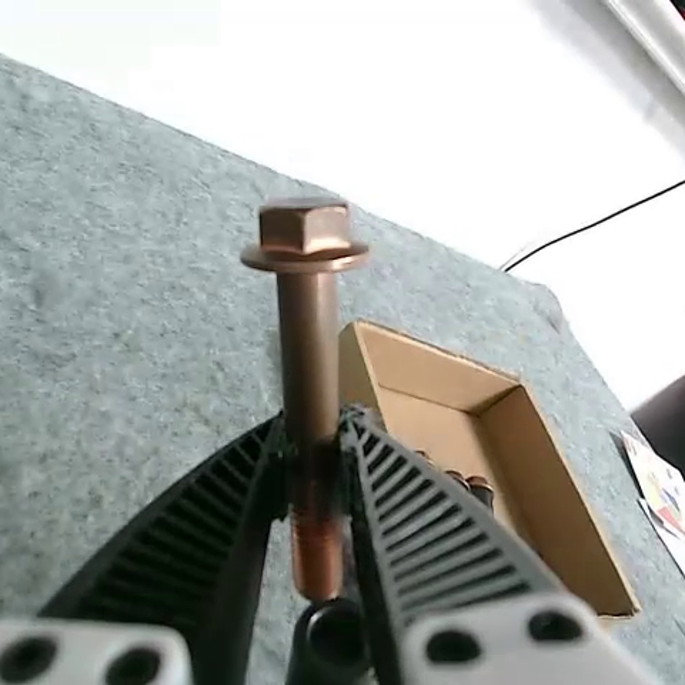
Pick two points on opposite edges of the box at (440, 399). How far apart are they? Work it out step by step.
True size ≈ 18.6 cm
Edge pixels: (350, 324), (603, 535)
Size in the image = √((603 - 350)² + (535 - 324)²) = 329 px
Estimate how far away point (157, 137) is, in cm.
42.2
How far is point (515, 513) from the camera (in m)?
0.396
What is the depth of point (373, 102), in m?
0.488
